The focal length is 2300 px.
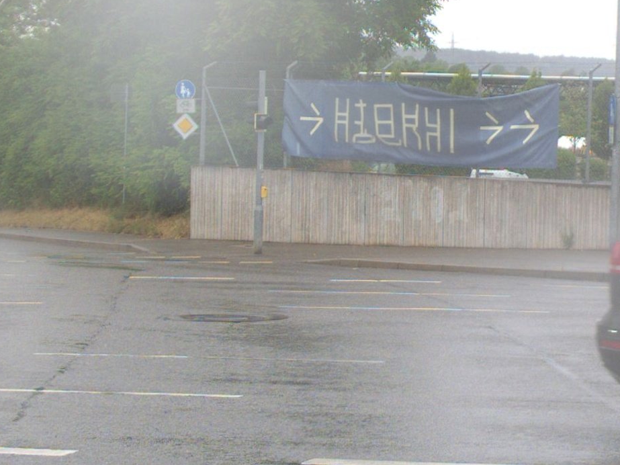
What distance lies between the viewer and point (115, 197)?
63.4m

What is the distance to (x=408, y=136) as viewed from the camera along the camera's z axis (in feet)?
142

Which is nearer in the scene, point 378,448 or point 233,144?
point 378,448

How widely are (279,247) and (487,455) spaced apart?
29.3 m

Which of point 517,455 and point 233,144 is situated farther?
point 233,144

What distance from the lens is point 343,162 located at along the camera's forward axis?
49198mm

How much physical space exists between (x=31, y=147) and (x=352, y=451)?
195 feet

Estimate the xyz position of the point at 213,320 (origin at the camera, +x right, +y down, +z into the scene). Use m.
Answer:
(-0.97, 0.88, 23.24)

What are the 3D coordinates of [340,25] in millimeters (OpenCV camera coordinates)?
(639, -4297, 47971)

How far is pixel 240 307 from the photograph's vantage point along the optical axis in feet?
84.1

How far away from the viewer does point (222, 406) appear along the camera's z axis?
48.7 ft

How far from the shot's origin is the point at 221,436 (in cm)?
1316

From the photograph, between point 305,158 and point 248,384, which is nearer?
point 248,384

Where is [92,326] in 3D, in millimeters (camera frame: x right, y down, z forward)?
(-2063, 891, 21999)

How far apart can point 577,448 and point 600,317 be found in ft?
2.36

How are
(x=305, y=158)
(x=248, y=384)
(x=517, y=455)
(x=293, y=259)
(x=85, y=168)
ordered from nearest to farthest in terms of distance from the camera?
1. (x=517, y=455)
2. (x=248, y=384)
3. (x=293, y=259)
4. (x=305, y=158)
5. (x=85, y=168)

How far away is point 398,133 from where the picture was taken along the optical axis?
43.5 meters

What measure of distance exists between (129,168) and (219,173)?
1291cm

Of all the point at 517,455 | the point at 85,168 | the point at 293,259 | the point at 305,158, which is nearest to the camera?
the point at 517,455

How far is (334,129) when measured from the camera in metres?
44.9

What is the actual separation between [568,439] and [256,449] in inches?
66.1

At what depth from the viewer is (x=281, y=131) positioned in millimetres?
41441

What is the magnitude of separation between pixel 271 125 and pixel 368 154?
214 inches
